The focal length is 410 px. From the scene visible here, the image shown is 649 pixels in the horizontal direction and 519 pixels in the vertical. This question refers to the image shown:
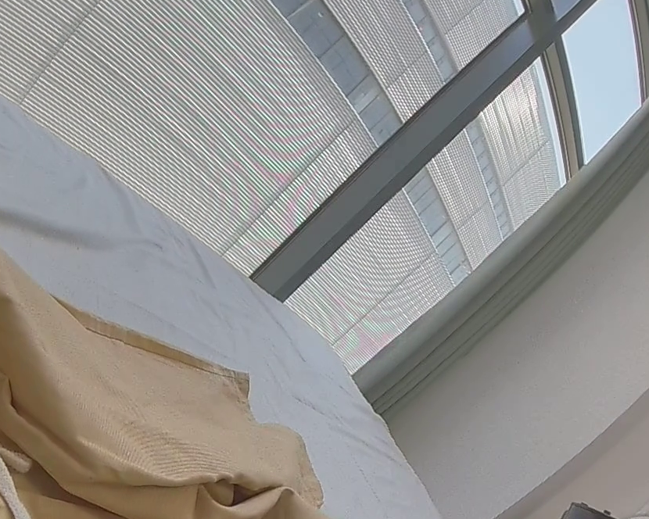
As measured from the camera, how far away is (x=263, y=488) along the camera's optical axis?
0.238 meters

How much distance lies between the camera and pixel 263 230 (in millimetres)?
1384

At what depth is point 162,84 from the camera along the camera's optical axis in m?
1.009

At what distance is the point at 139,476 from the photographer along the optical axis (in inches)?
6.50

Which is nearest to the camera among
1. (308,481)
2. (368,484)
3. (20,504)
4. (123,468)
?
(20,504)

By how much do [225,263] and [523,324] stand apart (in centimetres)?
148.6

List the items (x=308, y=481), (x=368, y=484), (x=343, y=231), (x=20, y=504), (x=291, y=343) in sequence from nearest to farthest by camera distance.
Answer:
(x=20, y=504)
(x=308, y=481)
(x=368, y=484)
(x=291, y=343)
(x=343, y=231)

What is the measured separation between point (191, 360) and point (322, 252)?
39.70 inches

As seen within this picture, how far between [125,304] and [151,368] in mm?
101

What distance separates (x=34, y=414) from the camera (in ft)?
0.498

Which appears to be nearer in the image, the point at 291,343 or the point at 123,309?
the point at 123,309

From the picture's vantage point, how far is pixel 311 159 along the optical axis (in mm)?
1360

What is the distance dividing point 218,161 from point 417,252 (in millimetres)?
896

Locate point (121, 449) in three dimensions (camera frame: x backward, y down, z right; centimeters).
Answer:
(-17.2, 9.5, -10.1)

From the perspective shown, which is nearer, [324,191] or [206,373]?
[206,373]

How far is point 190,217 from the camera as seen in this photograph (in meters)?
1.208

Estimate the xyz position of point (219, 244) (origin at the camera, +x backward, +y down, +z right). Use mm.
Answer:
(-1311, -57, -336)

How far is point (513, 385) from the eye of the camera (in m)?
1.821

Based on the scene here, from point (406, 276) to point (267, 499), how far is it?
1587 millimetres

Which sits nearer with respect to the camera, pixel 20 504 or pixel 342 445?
pixel 20 504

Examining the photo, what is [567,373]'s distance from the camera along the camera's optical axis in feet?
5.863

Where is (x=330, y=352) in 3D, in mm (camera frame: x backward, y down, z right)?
(-1455, 328, 28)

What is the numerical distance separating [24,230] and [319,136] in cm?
107.5
